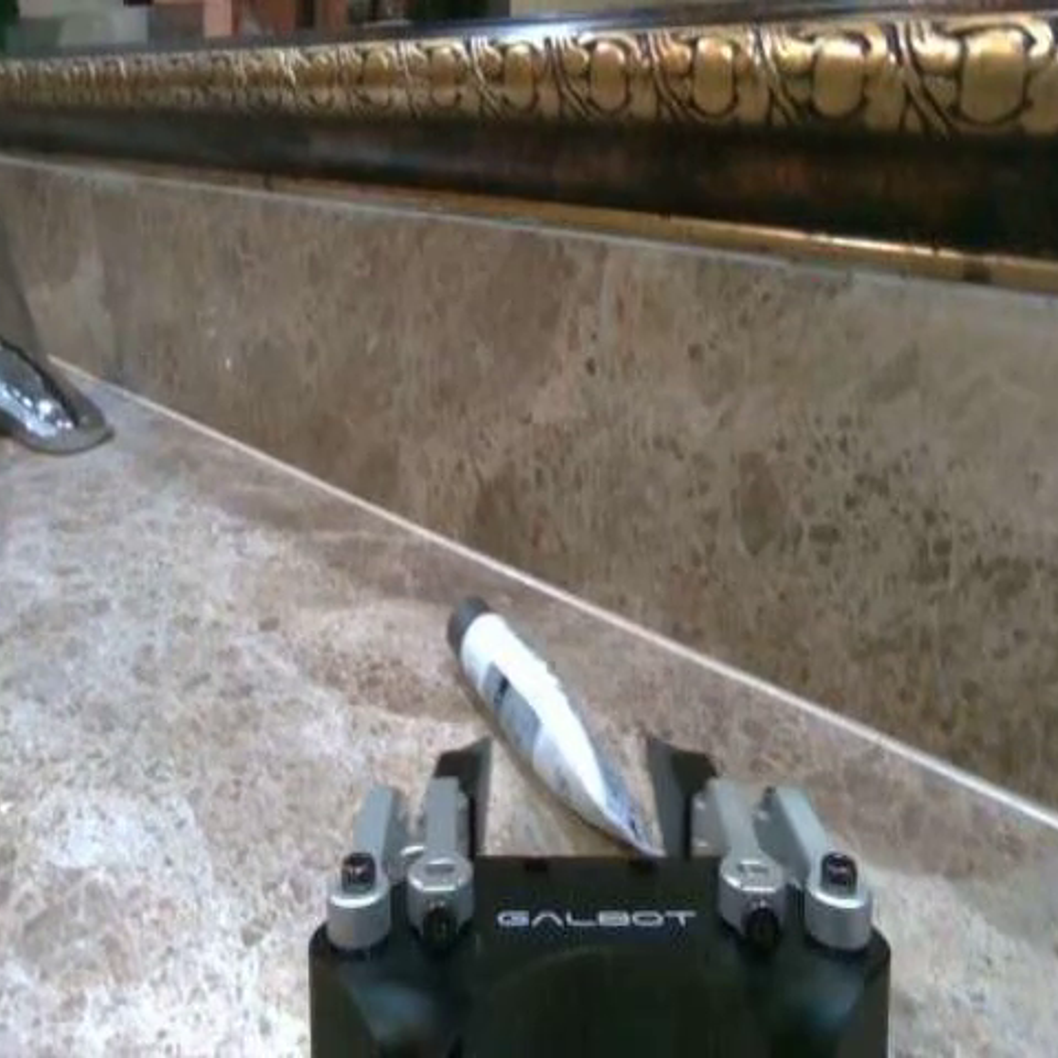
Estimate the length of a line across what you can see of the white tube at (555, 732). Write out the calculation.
Actual span ≈ 2.6 cm
Edges: (519, 760), (581, 713)
Apparent span = √((581 - 519)² + (760 - 713)²) = 78 px
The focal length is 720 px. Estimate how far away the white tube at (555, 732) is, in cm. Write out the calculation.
Distance from the camera = focal length × actual span / apparent span = 720 × 2.6 / 78 = 24.0 cm
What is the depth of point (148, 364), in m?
0.53
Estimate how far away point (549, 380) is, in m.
0.32
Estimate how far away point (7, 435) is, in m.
0.49
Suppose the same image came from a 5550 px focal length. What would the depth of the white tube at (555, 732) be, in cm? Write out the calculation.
Distance from the camera = focal length × actual span / apparent span = 5550 × 2.6 / 78 = 185.0 cm
